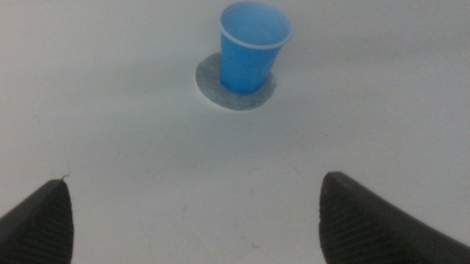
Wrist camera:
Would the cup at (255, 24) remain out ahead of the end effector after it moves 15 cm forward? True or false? True
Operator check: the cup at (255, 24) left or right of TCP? right
